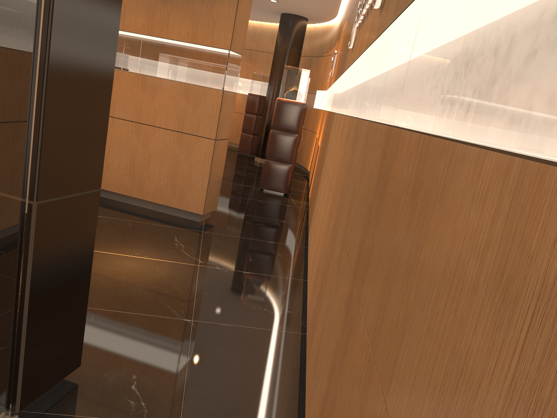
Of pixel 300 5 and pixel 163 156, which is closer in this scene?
pixel 163 156

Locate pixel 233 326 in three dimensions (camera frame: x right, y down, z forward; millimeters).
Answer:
(-294, 760, 3126)

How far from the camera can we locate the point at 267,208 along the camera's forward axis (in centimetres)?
669

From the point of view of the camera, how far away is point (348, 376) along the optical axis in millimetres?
1363

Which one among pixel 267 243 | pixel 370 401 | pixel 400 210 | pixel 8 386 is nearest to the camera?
pixel 370 401

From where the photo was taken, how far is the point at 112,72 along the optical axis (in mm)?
2009

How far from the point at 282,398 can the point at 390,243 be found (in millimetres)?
1590

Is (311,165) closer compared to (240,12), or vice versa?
(240,12)

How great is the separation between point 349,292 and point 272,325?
170cm

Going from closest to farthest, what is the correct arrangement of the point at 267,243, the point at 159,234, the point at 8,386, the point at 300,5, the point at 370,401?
the point at 370,401 < the point at 8,386 < the point at 159,234 < the point at 267,243 < the point at 300,5

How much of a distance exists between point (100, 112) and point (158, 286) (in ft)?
5.88

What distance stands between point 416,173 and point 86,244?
1582 mm

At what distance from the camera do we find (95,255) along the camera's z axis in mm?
3837

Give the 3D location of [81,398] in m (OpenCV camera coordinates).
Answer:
(-0.89, 0.86, 2.18)

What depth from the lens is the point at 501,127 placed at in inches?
26.0

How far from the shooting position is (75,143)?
1.89 metres

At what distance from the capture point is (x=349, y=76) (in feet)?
12.9

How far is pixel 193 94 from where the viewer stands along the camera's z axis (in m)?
5.06

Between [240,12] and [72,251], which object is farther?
[240,12]

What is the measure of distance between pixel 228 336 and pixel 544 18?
8.78 feet

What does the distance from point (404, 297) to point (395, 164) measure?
0.47 metres

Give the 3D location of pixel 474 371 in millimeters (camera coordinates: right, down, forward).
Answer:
(235, 195, 580)

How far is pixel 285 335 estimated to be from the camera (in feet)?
10.3
